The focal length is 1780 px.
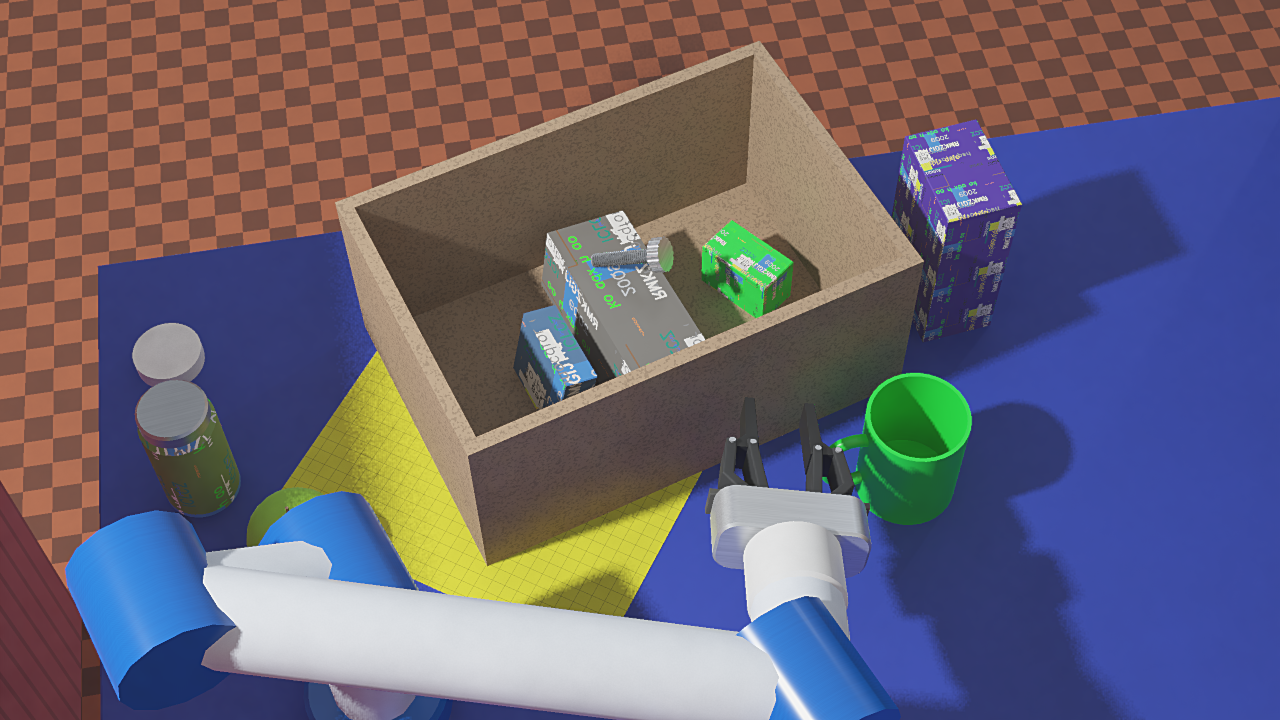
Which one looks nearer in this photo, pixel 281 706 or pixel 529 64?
pixel 281 706

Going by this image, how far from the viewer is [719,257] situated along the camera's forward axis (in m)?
1.51

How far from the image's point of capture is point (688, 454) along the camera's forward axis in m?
1.42

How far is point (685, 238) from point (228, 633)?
65.7 centimetres

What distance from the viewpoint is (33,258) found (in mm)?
2406

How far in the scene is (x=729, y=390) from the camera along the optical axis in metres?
1.37

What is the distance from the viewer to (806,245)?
154.2cm

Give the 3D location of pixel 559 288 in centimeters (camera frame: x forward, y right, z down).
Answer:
(150.7, -6.8, -6.1)

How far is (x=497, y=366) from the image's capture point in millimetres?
1511

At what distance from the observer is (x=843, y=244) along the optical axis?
1.46 metres

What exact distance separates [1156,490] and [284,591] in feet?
2.40

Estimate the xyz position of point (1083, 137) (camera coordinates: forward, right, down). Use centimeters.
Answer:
(165.2, 41.1, -20.6)

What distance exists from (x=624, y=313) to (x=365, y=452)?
0.24 m

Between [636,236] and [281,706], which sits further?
[636,236]

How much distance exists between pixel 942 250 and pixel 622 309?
26.1 cm

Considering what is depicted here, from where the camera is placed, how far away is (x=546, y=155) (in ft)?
4.78

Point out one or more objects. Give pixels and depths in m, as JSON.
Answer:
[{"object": "bolt", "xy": [651, 256], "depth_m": 1.433}, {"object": "box", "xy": [746, 270], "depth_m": 1.503}]

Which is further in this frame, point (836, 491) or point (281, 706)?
point (281, 706)
